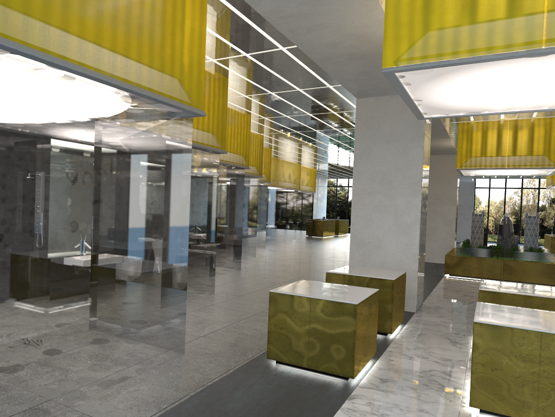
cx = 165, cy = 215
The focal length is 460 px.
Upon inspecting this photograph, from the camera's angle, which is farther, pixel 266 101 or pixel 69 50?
pixel 266 101

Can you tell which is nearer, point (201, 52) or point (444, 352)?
point (201, 52)

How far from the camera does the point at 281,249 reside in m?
27.3

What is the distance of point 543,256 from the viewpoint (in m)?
16.6

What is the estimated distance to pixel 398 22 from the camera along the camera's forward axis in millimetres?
5542

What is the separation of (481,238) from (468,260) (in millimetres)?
2357

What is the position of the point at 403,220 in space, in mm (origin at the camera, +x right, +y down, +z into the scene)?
(5919, 114, 11486)

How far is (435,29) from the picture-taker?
5320 millimetres

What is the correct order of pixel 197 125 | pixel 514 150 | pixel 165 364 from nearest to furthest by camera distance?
pixel 165 364 → pixel 197 125 → pixel 514 150

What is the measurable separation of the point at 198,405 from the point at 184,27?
526cm

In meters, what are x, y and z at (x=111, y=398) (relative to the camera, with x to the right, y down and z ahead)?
(-0.67, 2.25, 5.72)

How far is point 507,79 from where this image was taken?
581 cm

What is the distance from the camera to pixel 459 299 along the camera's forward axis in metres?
13.3

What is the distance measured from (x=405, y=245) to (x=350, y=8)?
6.85m

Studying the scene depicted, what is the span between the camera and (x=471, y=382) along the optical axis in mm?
5618

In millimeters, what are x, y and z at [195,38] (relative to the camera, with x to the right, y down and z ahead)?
(479, -2740, 7163)

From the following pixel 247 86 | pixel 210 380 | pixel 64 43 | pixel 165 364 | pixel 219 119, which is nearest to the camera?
pixel 64 43

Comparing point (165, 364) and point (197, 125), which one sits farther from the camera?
point (197, 125)

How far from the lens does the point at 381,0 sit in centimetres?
661

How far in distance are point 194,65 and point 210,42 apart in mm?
3085

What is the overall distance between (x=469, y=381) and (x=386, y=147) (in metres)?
6.58

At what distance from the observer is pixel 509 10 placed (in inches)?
194

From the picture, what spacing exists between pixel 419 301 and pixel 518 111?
5876 millimetres
